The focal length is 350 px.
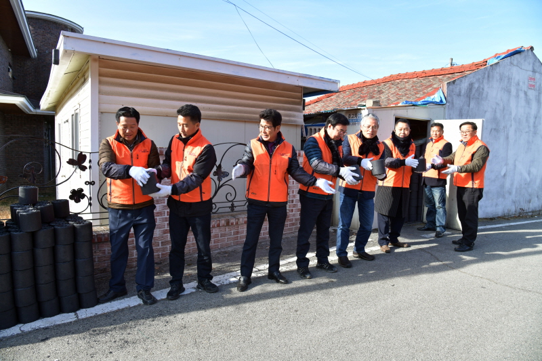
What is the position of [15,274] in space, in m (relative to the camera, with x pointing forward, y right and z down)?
(2.92, -2.14, 0.79)

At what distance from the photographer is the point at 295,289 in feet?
12.6

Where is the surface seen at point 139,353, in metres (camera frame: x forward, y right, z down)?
(2.60, -0.98, 1.29)

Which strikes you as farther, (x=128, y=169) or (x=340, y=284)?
(x=340, y=284)

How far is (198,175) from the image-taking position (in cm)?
338

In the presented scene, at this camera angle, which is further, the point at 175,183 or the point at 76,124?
the point at 76,124

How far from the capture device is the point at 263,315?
3.24 metres

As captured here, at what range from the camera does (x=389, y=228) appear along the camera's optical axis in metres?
5.68

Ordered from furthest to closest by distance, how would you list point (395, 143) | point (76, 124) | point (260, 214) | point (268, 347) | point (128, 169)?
point (76, 124)
point (395, 143)
point (260, 214)
point (128, 169)
point (268, 347)

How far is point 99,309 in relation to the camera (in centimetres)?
326

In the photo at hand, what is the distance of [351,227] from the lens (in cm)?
661

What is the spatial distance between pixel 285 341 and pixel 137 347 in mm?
1152

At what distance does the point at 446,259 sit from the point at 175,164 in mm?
3952

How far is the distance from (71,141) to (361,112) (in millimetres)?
5888

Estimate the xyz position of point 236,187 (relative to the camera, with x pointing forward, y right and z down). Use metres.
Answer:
(6.29, -0.62, 0.12)

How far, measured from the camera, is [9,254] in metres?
2.91

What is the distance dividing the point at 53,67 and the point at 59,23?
15353mm

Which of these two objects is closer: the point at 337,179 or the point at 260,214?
the point at 260,214

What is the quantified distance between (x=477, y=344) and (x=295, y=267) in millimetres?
2192

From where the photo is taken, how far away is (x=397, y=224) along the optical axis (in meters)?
5.50

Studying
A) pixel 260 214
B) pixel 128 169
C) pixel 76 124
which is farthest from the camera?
pixel 76 124

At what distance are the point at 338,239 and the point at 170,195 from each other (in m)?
2.28

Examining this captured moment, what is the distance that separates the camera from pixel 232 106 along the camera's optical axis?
6164 millimetres
